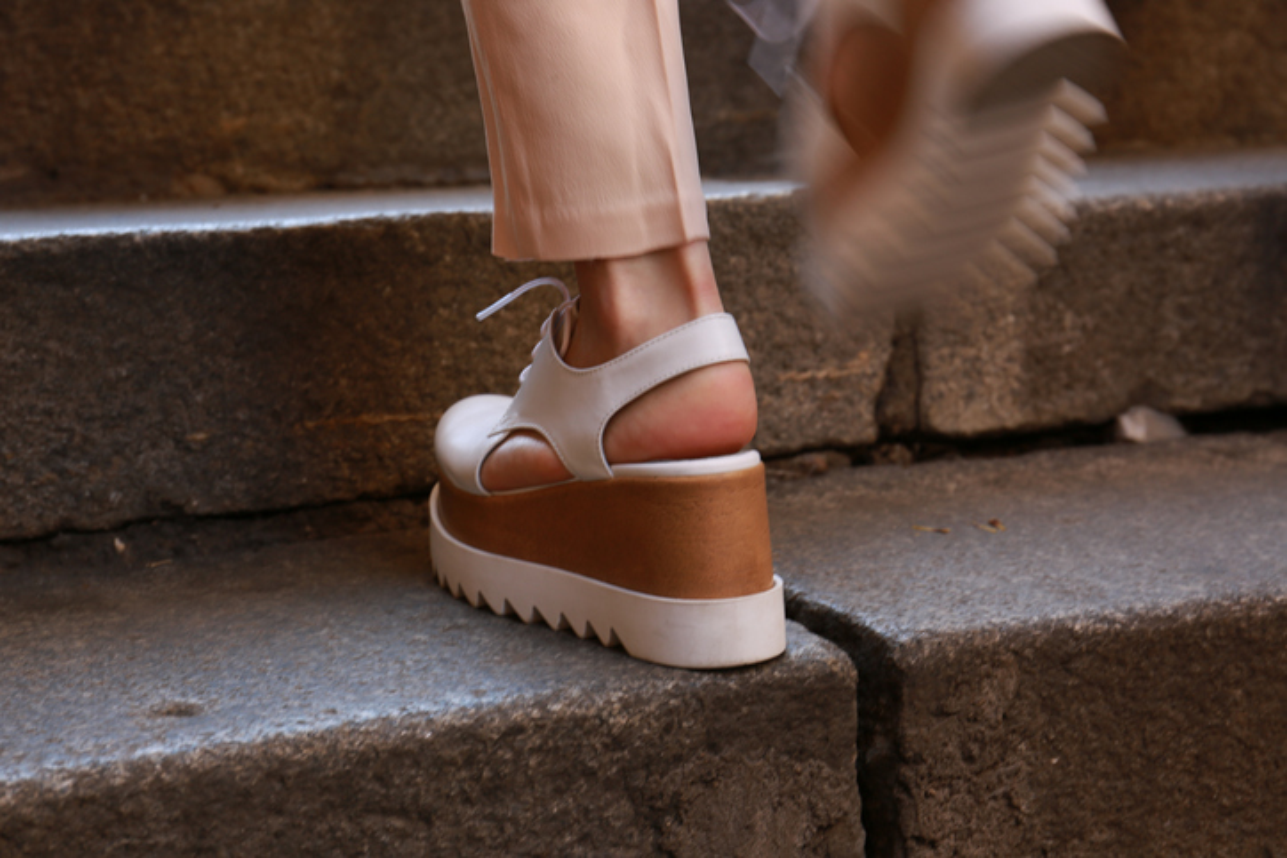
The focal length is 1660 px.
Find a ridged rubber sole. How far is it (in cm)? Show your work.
Pixel: (614, 608)
Endpoints: (436, 565), (784, 647)
Size in the image = sqrt((784 - 436)**2 + (647 - 565)**2) = 358 px
Real size ~ 20.9 cm
Depth = focal length * real size / size in the image = 1660 * 20.9 / 358 = 96.9 cm
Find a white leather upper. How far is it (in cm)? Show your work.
Pixel: (576, 398)
Endpoints: (438, 459), (740, 334)
Size in the image = sqrt((740 - 438)**2 + (459 - 334)**2) = 327 px
Real size ~ 19.3 cm
Depth = focal length * real size / size in the image = 1660 * 19.3 / 327 = 98.0 cm
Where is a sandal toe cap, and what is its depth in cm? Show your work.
Pixel: (468, 439)
Endpoints: (452, 484), (484, 395)
Size in the image = sqrt((484 - 452)**2 + (484 - 395)**2) = 95 px
Real size ~ 6.2 cm
Depth = focal length * real size / size in the image = 1660 * 6.2 / 95 = 108.3 cm
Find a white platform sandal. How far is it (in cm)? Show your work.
Pixel: (610, 517)
Endpoints: (471, 397), (781, 652)
Size in the image = sqrt((781 - 471)**2 + (652 - 397)**2) = 401 px
Real size ~ 23.4 cm
Depth = focal length * real size / size in the image = 1660 * 23.4 / 401 = 96.9 cm
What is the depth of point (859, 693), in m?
0.995
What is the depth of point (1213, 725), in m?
1.020
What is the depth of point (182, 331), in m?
1.194
